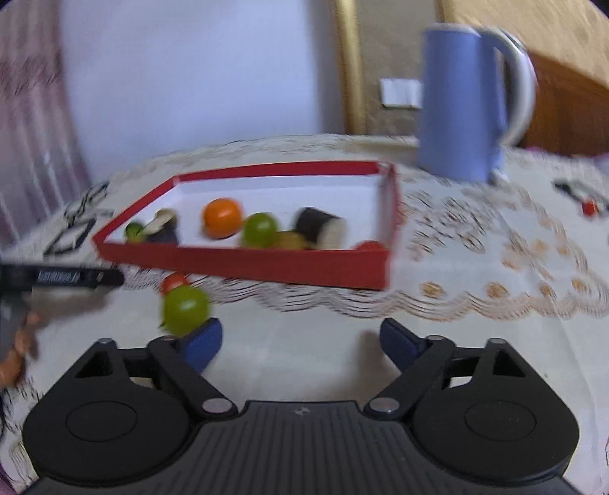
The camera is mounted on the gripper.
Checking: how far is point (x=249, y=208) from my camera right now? about 328 mm
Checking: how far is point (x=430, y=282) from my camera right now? about 194 mm
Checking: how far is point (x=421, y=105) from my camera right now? about 360 mm
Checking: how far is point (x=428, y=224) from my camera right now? about 261 mm
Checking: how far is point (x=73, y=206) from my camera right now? about 523 mm
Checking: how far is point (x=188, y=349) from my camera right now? about 99 mm
